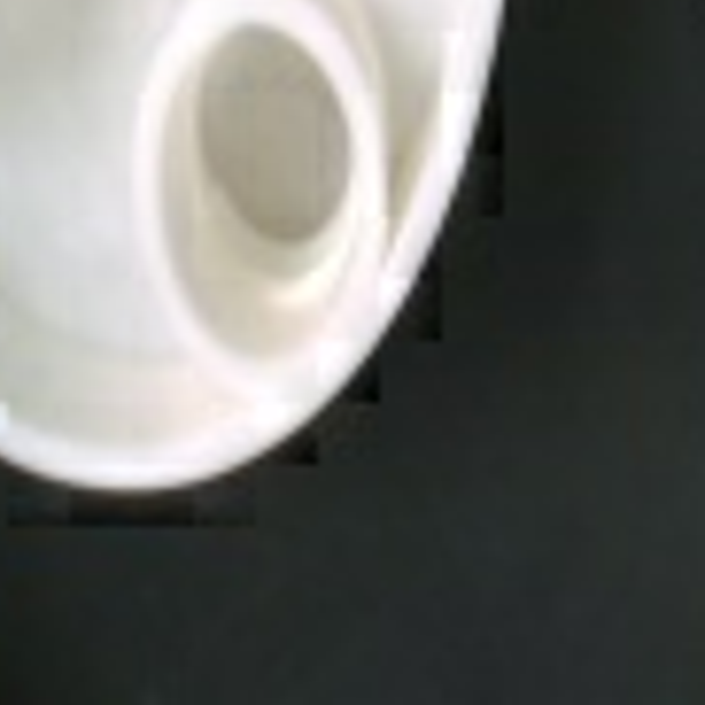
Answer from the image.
> If I'm looking through this camera, how far away is the spot at pixel (290, 189)? Use a full sentence.
The scene depth at the spot at pixel (290, 189) is 186 mm.
> If I'm looking through this camera, how far away is the spot at pixel (220, 538)? Use a full sentence.
The scene depth at the spot at pixel (220, 538) is 204 mm.
> If I'm looking through this camera, how far away is the spot at pixel (631, 213)? Use a full sentence.
The scene depth at the spot at pixel (631, 213) is 191 mm.
> If I'm looking through this camera, how far away is the spot at pixel (437, 166)? Use a full sentence.
The scene depth at the spot at pixel (437, 166) is 158 mm.
> If I'm looking through this camera, how far away is the spot at pixel (577, 701)? Use a full sentence.
The scene depth at the spot at pixel (577, 701) is 208 mm.
> If I'm looking through this camera, how far away is the spot at pixel (158, 19)? Use a full sentence.
The scene depth at the spot at pixel (158, 19) is 177 mm.
> i need the depth for the spot at pixel (639, 166)
Use a full sentence.
The distance from the camera to the spot at pixel (639, 166) comes out to 190 mm.
